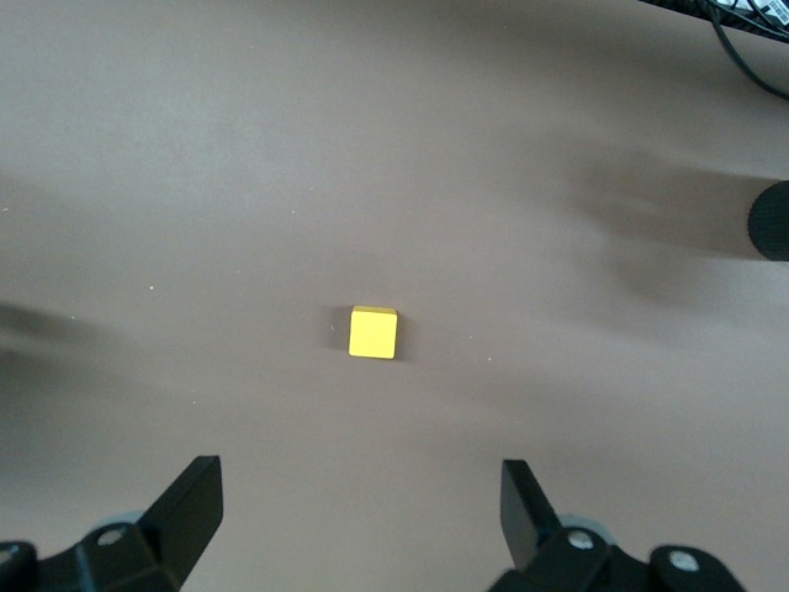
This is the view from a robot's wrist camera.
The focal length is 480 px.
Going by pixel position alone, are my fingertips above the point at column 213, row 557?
Yes
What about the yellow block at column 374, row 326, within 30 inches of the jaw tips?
Yes
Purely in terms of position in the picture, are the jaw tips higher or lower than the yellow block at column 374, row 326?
Lower
